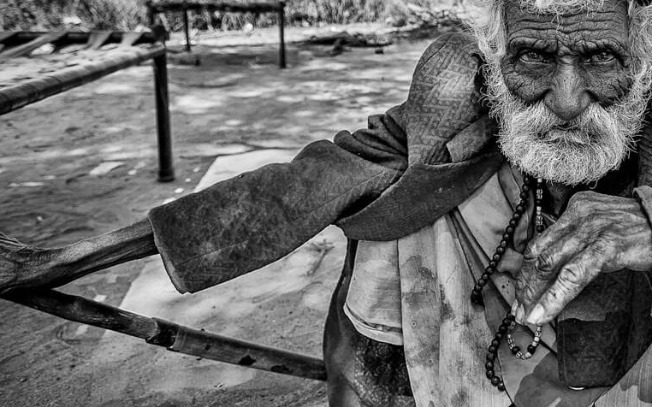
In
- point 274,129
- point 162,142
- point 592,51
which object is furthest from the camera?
point 274,129

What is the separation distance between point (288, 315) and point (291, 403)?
21.8 inches

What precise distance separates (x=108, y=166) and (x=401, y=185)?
355 cm

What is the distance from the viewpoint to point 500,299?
146 centimetres

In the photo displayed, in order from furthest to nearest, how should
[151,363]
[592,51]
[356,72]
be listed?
[356,72] → [151,363] → [592,51]

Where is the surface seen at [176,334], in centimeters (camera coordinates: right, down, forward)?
(-41, 36, 170)

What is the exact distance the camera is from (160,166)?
4.20 m

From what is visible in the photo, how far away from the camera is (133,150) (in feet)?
16.0

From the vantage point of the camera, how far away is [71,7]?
1073 centimetres

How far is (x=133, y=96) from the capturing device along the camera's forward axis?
21.5ft

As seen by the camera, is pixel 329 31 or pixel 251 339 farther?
pixel 329 31

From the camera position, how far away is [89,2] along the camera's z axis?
1070 centimetres

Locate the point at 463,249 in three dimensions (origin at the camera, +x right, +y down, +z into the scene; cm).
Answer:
(35, 12, 151)

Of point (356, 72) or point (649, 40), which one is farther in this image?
point (356, 72)

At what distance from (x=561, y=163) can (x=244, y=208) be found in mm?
760

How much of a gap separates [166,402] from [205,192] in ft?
3.15

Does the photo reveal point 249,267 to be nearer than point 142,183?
Yes

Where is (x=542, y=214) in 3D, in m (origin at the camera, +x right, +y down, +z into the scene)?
(0.55, 0.03, 1.47)

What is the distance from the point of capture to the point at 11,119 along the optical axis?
574 centimetres

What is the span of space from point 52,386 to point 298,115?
396cm

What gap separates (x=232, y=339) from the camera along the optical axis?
1763mm

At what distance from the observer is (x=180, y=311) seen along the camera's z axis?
2.65m

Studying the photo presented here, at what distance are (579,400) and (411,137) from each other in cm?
75
